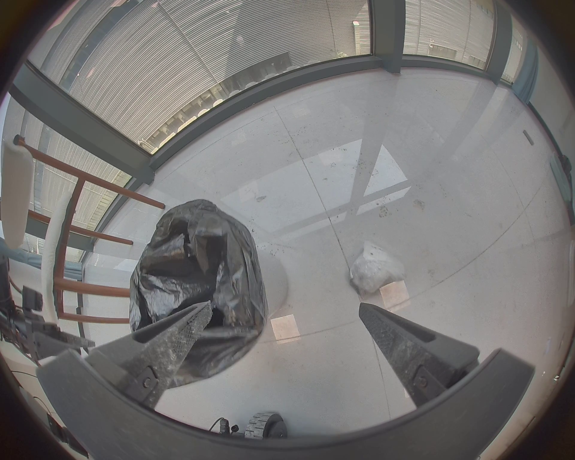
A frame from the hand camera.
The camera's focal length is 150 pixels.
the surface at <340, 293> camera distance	343 mm
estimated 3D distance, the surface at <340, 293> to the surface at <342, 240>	128 mm
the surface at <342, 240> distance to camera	374 mm
